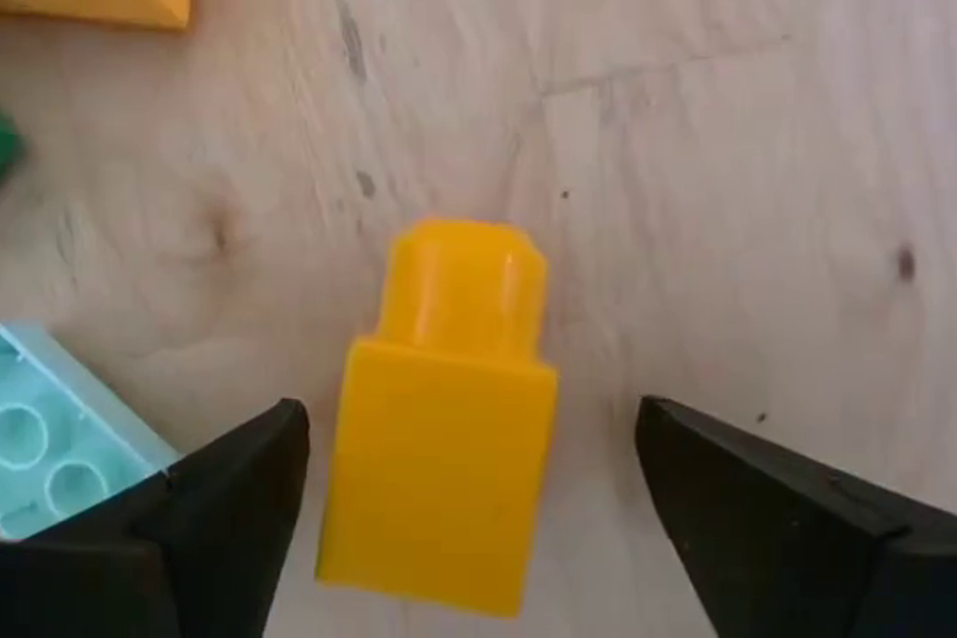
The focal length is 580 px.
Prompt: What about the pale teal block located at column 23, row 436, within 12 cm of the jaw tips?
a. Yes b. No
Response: a

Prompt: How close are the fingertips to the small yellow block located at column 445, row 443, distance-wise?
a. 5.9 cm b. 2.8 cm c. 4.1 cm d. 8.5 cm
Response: b

